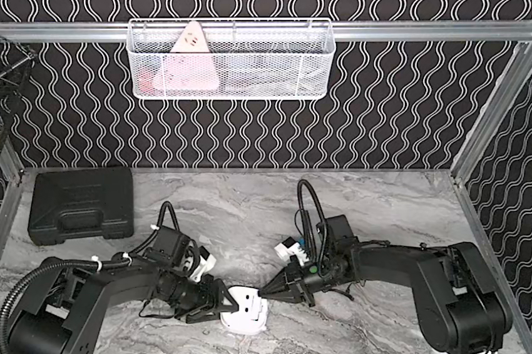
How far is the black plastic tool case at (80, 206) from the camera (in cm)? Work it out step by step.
Opposite edges: (28, 208), (132, 204)
Physical size: about 23.8 cm
Size in the image = sqrt((132 - 28)^2 + (208 - 204)^2) = 104 px
Focal length: about 470 px
Depth = focal length * physical size / size in the image = 470 * 23.8 / 104 = 107.6 cm
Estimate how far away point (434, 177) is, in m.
1.228
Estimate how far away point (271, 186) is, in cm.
120.8
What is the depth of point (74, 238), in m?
1.075
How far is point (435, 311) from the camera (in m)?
0.573
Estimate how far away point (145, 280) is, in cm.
71.1
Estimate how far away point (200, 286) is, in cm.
89.1
